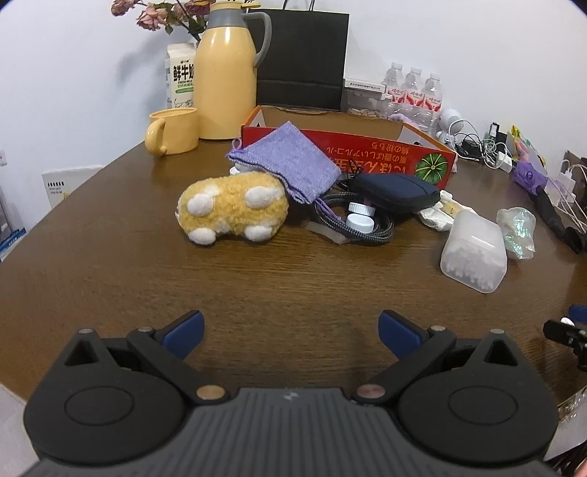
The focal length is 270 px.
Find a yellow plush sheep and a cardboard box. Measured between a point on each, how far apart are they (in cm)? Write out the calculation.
Yellow plush sheep: pixel (247, 204), depth ≈ 22.0 cm
Cardboard box: pixel (378, 144), depth ≈ 35.2 cm
Offset in the image plane ≈ 18.9 cm
Depth offset = 35.2 - 22.0 = 13.2 cm
Total distance = √(offset in the image plane² + depth offset²) = √(18.9² + 13.2²) = 23.1 cm
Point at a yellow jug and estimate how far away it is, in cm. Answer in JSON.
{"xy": [227, 62], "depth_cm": 43.6}
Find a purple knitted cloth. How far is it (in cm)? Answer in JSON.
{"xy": [286, 155], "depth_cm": 29.9}
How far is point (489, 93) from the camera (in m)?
0.63
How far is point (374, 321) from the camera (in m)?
0.19
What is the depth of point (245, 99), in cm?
50.2
